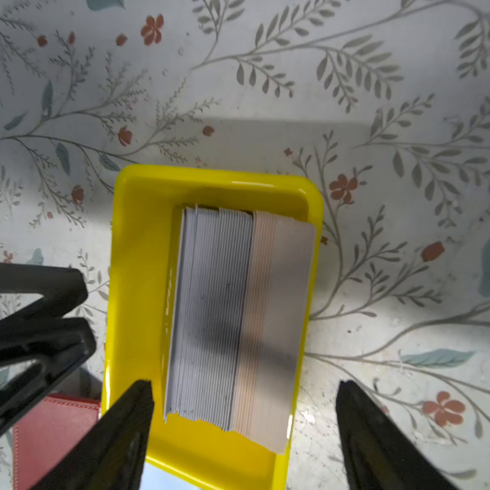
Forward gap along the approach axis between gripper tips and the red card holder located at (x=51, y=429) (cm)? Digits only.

5.1

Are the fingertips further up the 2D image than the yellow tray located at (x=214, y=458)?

yes

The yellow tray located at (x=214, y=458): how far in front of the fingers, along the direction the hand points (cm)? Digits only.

0.8

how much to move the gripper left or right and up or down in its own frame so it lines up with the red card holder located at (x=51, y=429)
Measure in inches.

5.4 to the left, 4.1 down

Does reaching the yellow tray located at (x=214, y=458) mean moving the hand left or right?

left

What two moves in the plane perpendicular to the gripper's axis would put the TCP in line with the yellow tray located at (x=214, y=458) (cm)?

1.6 to the left, 5.1 down

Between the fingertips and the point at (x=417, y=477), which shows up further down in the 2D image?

the point at (x=417, y=477)

